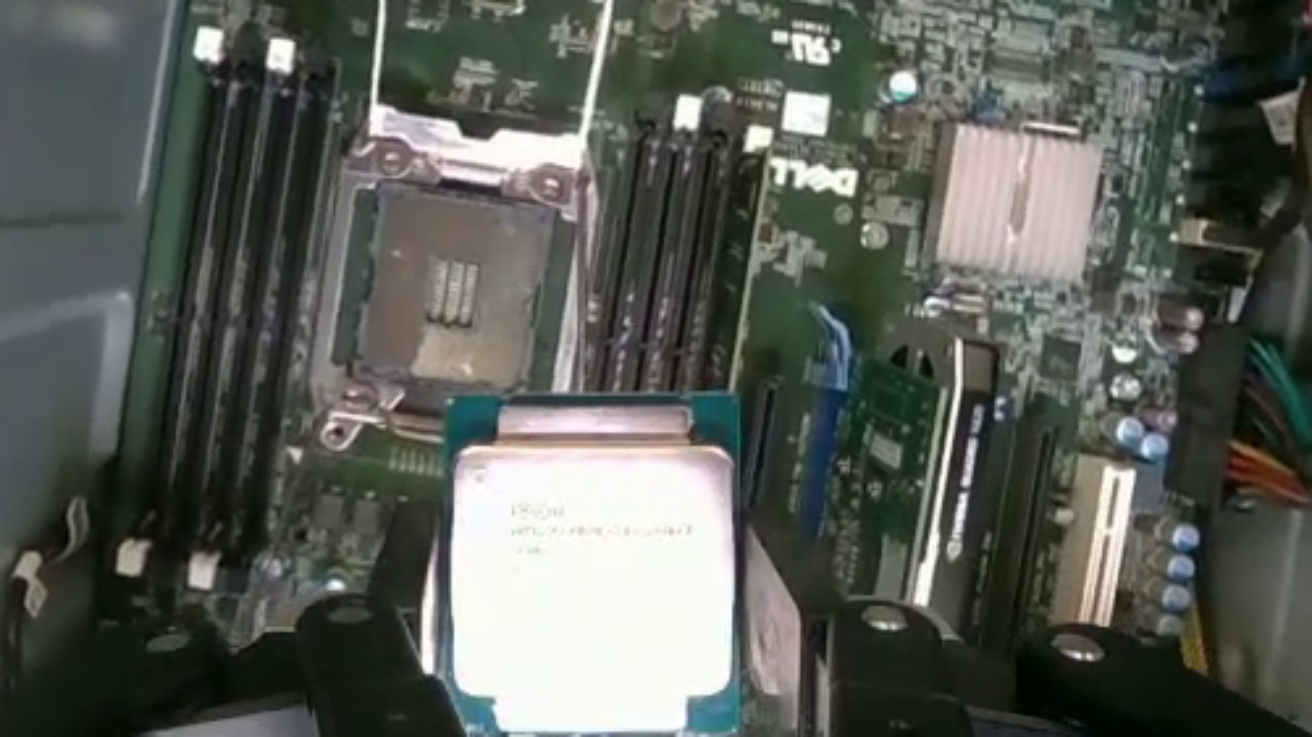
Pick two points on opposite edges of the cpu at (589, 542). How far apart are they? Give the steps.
Actual span ~ 4.9 cm
Opposite edges: (589, 397), (589, 733)
Apparent span = 733 - 397 = 336 px
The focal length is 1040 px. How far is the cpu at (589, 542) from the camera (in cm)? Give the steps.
Distance = focal length * actual span / apparent span = 1040 * 4.9 / 336 = 15.2 cm
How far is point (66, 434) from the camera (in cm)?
27.8
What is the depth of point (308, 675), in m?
0.10
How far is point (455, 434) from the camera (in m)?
0.16
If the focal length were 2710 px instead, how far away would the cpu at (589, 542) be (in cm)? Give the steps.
Distance = focal length * actual span / apparent span = 2710 * 4.9 / 336 = 39.5 cm
